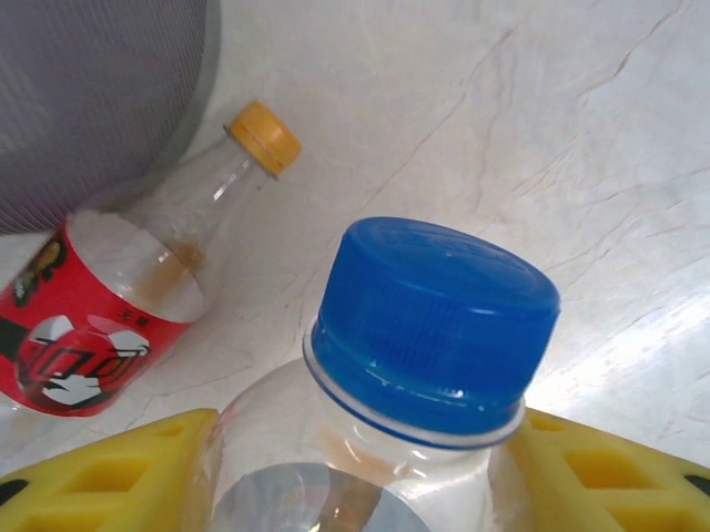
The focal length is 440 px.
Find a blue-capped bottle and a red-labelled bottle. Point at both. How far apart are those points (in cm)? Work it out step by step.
Blue-capped bottle: pixel (433, 321), depth ≈ 6.8 cm
Red-labelled bottle: pixel (123, 300), depth ≈ 16.9 cm
Gap in the image plane ≈ 10.1 cm
Depth gap = 16.9 - 6.8 = 10.1 cm
Total distance = √(gap in the image plane² + depth gap²) = √(10.1² + 10.1²) = 14.3 cm
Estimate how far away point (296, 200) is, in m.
0.223
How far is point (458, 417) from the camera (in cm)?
7.1
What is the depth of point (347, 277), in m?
0.076
